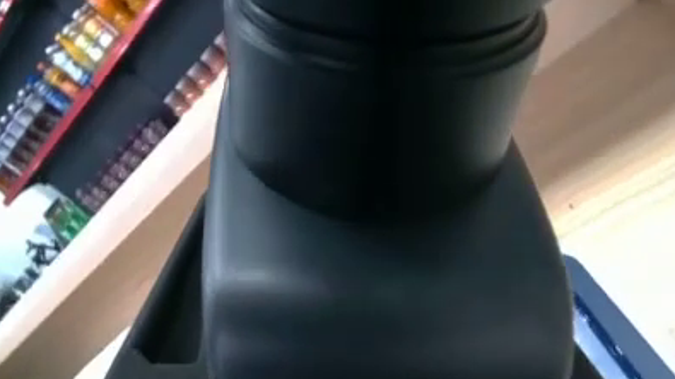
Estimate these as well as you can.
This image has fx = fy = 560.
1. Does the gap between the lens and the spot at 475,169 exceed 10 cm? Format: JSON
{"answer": false}
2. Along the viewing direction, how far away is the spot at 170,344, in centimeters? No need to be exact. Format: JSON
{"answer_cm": 8}
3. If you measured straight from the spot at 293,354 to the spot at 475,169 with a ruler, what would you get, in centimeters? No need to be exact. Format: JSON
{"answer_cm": 3}
